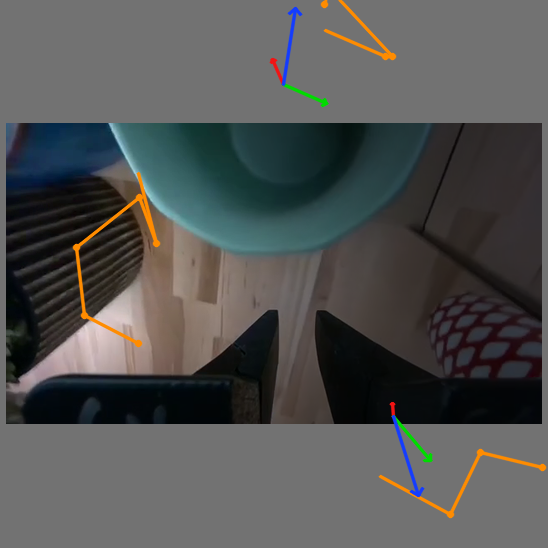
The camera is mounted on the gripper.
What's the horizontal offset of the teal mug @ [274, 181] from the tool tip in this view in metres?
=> 0.011 m left.
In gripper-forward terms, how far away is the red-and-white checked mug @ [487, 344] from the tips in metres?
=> About 0.052 m.
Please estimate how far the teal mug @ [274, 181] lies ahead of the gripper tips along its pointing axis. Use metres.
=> About 0.083 m.
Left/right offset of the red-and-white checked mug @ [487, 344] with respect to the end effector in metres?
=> 0.127 m right.
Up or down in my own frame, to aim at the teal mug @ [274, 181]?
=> Up.
